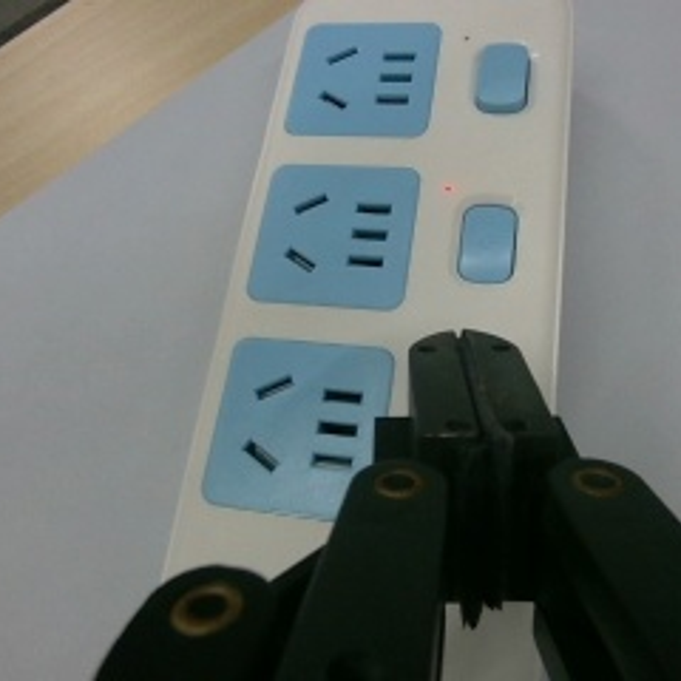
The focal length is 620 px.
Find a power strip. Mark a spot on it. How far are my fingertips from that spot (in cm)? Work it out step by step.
Where the fingertips would meet: pixel (461, 381), depth ≈ 11.4 cm
Power strip: pixel (401, 242), depth ≈ 13.1 cm
Forward = object depth - fingertip depth = 13.1 - 11.4 = 1.7 cm
Right of the fingertips ≈ -1.1 cm
Down from the fingertips ≈ -2.8 cm
Straight-line distance = sqrt(forward^2 + right^2 + down^2) = sqrt(1.7^2 + (-1.1)^2 + (-2.8)^2) = 3.5 cm
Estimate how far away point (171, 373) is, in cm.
16.2
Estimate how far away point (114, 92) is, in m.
0.230
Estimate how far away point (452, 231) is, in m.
0.131
